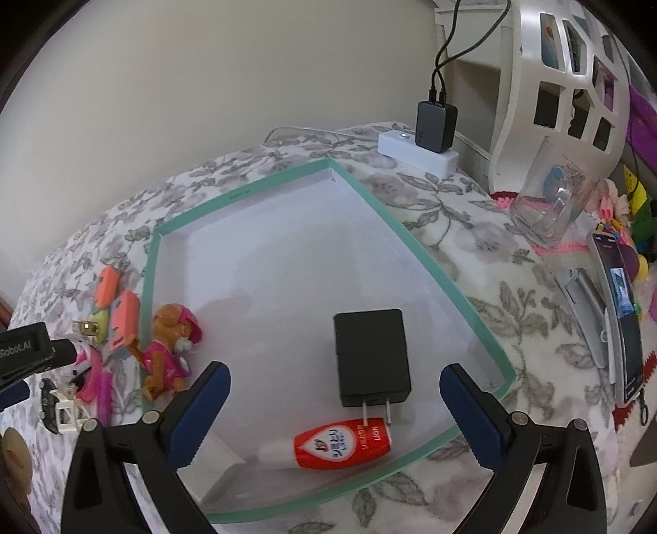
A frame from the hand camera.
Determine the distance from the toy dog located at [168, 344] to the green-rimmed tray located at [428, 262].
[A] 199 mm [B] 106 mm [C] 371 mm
[A]
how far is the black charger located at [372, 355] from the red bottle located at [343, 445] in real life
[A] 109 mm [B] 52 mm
[B]
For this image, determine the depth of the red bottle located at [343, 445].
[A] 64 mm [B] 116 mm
[B]
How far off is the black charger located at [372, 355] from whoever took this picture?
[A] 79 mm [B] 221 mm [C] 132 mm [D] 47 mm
[C]
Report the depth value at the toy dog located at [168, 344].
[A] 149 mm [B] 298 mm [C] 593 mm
[A]
